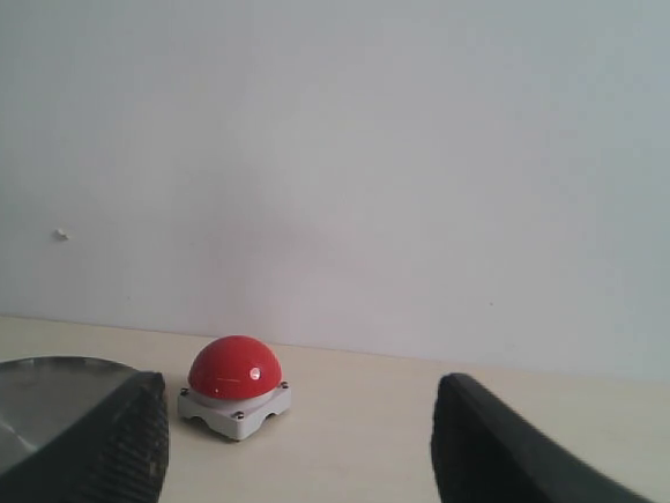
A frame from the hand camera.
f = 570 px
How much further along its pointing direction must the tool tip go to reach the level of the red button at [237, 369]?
Close to 35.6 cm.
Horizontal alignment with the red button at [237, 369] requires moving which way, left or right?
Going by the photo, left.
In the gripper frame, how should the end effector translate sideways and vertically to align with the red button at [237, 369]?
Shift 5.4 cm left and 20.8 cm down.
